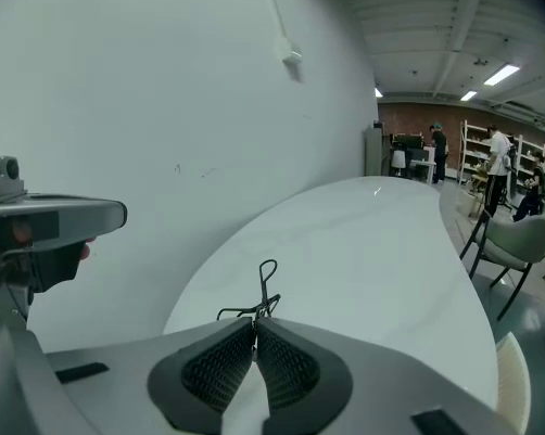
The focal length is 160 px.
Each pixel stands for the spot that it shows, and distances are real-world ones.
Point [194, 293] lies at a distance from point [210, 181] of about 10.9 in.
Looking at point [365, 286] and point [153, 148], the one further back is point [153, 148].
Relative to the camera, point [131, 329] sits at a depth of 10.9 in.
Point [375, 328] and point [210, 181] differ in depth, and the closer of them is point [375, 328].
Along the camera's viewing axis, point [194, 293] is 10.7 in out.
The scene depth at point [394, 169] is 72.1 in.
Between point [365, 286] and point [394, 169], the distance is 87.3 in.
